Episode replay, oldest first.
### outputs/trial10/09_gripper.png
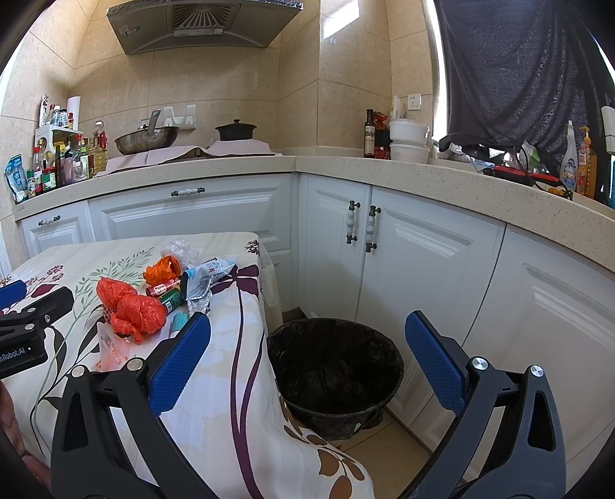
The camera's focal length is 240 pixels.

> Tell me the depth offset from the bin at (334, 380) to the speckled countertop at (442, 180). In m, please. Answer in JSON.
{"estimate_m": -0.149}
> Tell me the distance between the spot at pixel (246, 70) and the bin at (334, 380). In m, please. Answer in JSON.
{"estimate_m": 1.540}
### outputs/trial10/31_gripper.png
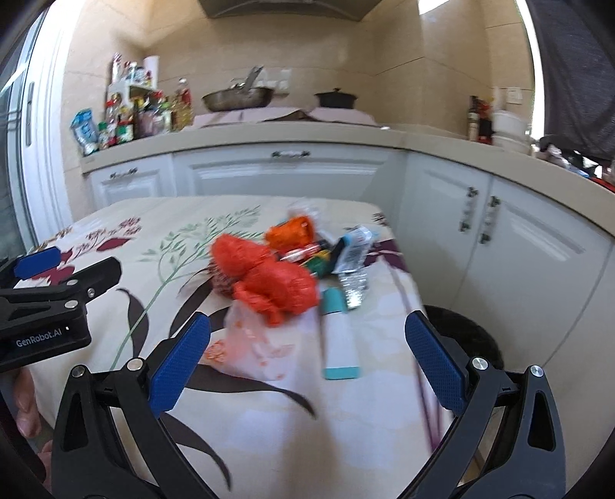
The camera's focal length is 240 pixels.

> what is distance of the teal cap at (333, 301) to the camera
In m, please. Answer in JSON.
{"estimate_m": 0.199}
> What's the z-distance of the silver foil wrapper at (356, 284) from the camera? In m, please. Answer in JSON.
{"estimate_m": 0.221}
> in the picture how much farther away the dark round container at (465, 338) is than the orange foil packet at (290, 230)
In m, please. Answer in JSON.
{"estimate_m": 0.124}
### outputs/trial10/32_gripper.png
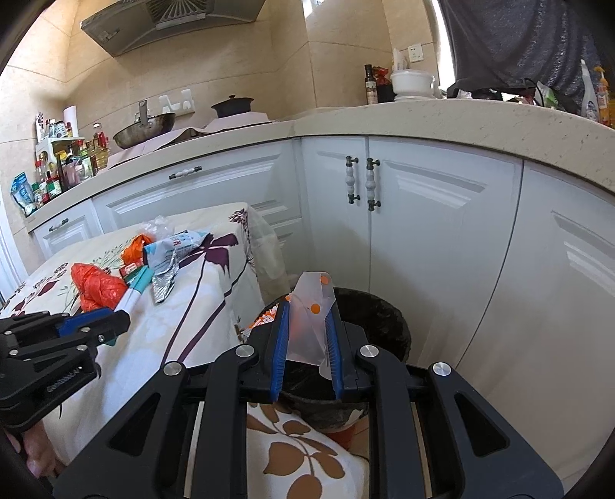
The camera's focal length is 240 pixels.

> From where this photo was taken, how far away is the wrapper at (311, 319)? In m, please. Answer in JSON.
{"estimate_m": 0.113}
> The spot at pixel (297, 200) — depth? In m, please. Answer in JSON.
{"estimate_m": 0.899}
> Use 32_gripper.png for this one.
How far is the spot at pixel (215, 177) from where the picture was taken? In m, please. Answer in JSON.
{"estimate_m": 0.740}
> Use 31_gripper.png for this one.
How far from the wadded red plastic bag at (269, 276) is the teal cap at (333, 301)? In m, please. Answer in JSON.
{"estimate_m": 0.061}
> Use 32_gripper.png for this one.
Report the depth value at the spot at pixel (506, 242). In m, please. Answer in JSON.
{"estimate_m": 0.241}
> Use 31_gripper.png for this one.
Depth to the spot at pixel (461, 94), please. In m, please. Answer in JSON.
{"estimate_m": 0.717}
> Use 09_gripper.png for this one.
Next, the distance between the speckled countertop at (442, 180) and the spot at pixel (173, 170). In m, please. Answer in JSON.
{"estimate_m": 0.743}
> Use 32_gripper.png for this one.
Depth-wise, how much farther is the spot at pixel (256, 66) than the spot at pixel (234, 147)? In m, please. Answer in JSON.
{"estimate_m": 0.321}
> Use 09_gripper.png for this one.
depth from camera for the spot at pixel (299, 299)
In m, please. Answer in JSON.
{"estimate_m": 1.085}
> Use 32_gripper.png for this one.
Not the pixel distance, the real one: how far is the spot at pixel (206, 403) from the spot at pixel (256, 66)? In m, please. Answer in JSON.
{"estimate_m": 1.489}
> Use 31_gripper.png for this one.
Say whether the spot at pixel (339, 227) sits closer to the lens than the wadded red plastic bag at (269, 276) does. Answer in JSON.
{"estimate": false}
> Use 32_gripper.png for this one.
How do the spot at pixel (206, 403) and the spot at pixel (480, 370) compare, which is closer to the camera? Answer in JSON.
{"estimate": "spot at pixel (206, 403)"}
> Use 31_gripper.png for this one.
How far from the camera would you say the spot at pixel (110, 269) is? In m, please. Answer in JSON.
{"estimate_m": 0.107}
